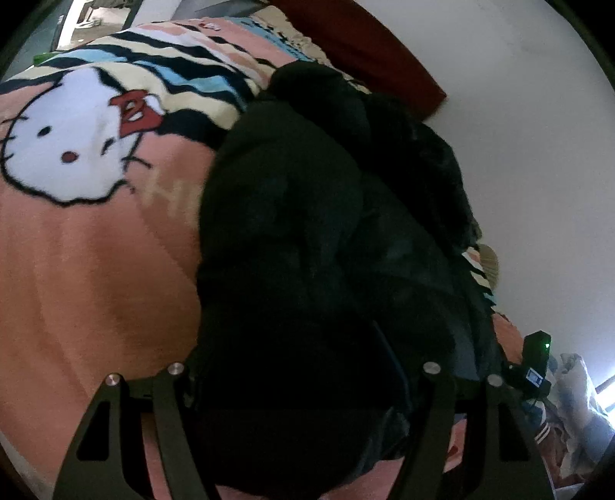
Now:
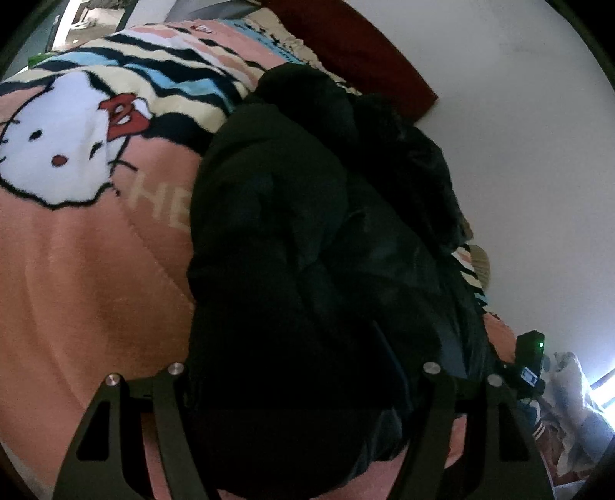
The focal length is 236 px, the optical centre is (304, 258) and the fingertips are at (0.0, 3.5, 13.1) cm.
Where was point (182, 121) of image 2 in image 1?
[196, 118]
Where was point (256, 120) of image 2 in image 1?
[269, 117]
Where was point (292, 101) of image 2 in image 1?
[304, 99]
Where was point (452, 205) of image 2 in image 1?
[463, 204]
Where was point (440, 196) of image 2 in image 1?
[451, 195]
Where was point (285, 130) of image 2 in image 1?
[300, 128]
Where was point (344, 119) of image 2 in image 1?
[357, 118]
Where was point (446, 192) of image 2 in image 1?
[458, 192]
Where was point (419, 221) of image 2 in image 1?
[431, 221]
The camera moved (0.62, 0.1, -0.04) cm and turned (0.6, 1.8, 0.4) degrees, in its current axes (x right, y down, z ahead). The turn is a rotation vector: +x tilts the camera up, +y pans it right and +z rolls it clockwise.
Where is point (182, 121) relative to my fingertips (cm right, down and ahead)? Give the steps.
Same point in image 1: (196, 118)
Lens distortion: too large to triangulate
Estimated depth ≈ 13.9 cm
Right of the camera ≈ -9.3 cm
Down from the camera ≈ -10.4 cm
From the fingertips = (right, down, depth) - fingertips = (-9.3, -10.4, 13.9) - (0.0, 3.5, 13.1) = (-9.3, -13.9, 0.8) cm
Between the fingers? no
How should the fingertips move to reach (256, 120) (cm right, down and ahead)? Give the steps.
Same point in image 1: (269, 117)
Lens distortion: too large to triangulate
Estimated depth ≈ 15.2 cm
Right of the camera ≈ -3.6 cm
Down from the camera ≈ -10.3 cm
From the fingertips = (right, down, depth) - fingertips = (-3.6, -10.3, 15.2) - (0.0, 3.5, 13.1) = (-3.6, -13.8, 2.1) cm
Between the fingers? no
